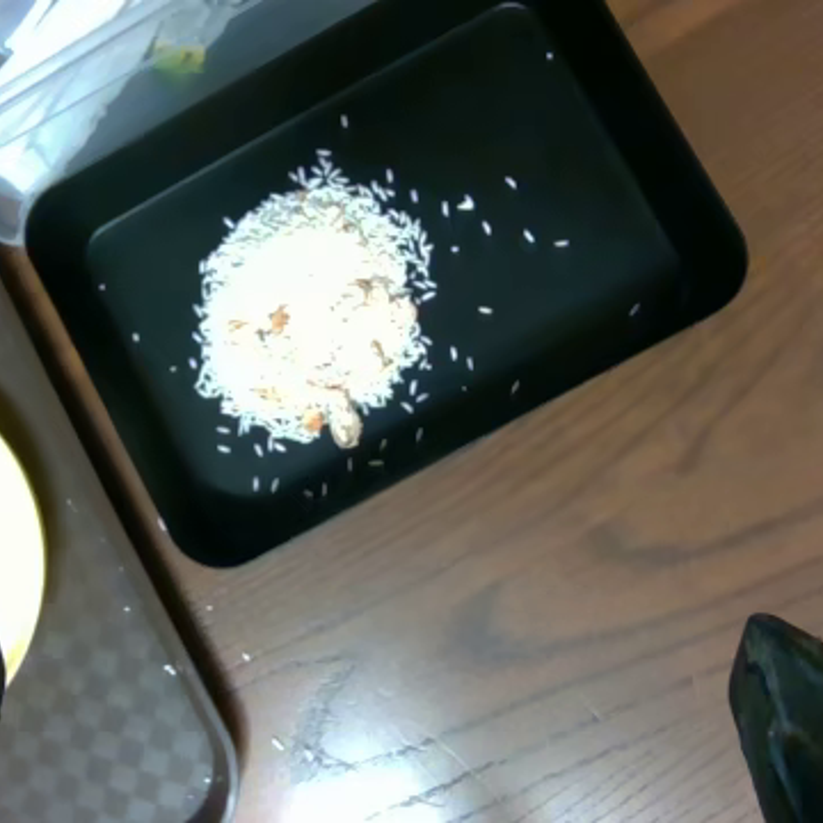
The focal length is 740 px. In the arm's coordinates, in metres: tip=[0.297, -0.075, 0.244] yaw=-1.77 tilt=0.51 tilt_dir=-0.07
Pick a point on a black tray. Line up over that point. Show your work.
Black tray: at (488, 92)
Going straight down, the gripper lands at: (395, 525)
Offset right in the image ~ 0.042 m
Offset up in the image ~ 0.204 m
Image right, in the arm's axes = (cos(yaw), sin(yaw)) = (cos(-1.77), sin(-1.77)) = (-0.198, -0.980)
Image up, in the arm's axes = (-sin(yaw), cos(yaw)) = (0.980, -0.198)
Move = offset right * image right + offset up * image up = 0.042 * (-0.198, -0.980) + 0.204 * (0.980, -0.198) = (0.192, -0.082) m
Goal = tip + move = (0.297, -0.075) + (0.192, -0.082) = (0.489, -0.157) m
Distance to move = sqrt(0.192**2 + (-0.082)**2) = 0.209 m
Lined up already (within 0.02 m)? 0.209 >= 0.02, so no
